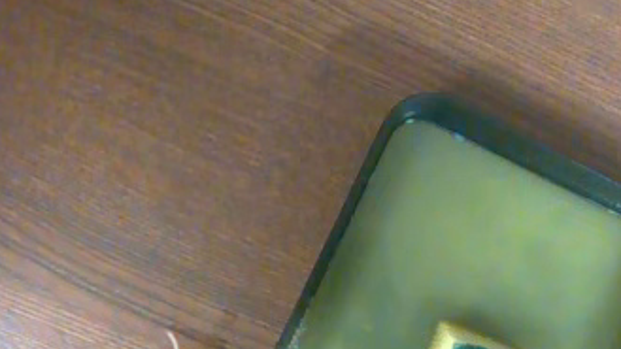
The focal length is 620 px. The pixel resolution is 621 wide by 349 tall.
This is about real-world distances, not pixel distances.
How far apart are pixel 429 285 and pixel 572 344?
0.085 metres

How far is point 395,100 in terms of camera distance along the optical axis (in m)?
0.330

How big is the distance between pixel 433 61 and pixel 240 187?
124 mm

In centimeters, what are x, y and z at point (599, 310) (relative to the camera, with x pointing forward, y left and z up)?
(31.8, -15.7, -7.4)

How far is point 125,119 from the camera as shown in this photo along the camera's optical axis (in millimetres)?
332

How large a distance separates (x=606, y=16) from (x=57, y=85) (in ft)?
0.984

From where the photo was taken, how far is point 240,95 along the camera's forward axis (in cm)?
33.1

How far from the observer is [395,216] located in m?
0.322

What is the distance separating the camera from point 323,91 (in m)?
0.331

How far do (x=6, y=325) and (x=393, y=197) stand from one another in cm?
21.2

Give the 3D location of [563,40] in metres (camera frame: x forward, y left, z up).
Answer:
(0.330, -0.140, 0.074)

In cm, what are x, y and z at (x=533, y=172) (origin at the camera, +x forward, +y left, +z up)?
(31.9, -11.9, 0.1)

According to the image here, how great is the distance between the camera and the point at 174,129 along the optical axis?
33.1 centimetres

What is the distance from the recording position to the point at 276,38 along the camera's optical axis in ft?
1.090

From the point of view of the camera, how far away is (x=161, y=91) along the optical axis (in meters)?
0.332

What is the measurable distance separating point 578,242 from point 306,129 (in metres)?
0.159

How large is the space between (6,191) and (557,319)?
0.299 meters

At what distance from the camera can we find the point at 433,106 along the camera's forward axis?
30.4cm
